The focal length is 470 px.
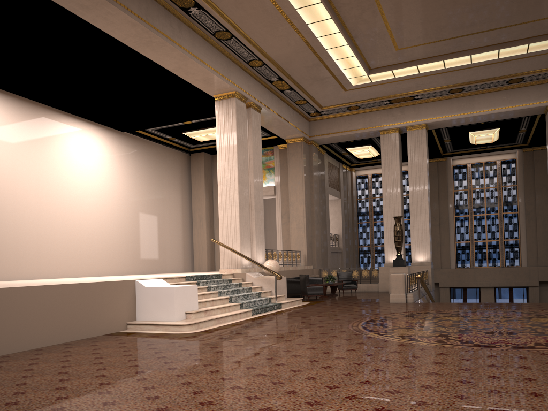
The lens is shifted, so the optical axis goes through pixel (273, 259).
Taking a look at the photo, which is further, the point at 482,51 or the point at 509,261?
the point at 509,261

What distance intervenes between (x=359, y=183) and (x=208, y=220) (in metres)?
9.64

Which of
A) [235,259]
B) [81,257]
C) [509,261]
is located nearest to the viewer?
[235,259]

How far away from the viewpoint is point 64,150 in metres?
15.2

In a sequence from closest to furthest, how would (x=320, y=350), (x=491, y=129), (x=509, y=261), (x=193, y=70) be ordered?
(x=320, y=350) → (x=193, y=70) → (x=491, y=129) → (x=509, y=261)

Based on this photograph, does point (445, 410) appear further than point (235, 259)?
No

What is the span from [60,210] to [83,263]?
1904mm

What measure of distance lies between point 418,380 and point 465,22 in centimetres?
1149

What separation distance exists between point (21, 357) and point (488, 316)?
8370 mm

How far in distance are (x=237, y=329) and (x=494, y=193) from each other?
64.4ft

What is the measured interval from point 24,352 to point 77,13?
6815mm

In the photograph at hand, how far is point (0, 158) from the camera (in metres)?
13.2

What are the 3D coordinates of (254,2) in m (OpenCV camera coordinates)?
(-0.46, -6.00, 11.03)

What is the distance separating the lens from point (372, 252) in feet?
85.8

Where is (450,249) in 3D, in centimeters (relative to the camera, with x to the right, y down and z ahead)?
(897, -51, 2400)

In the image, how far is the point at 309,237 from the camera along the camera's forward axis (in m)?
19.5

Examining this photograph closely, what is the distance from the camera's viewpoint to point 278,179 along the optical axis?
20499mm

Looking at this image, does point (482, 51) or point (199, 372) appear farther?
point (482, 51)

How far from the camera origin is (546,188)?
22.2m

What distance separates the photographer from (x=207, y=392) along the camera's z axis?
14.5 ft

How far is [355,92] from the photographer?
55.8 feet

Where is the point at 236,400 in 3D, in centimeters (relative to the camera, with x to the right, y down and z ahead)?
(-32, 123, 411)

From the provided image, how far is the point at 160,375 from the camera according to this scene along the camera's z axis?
5.16 meters
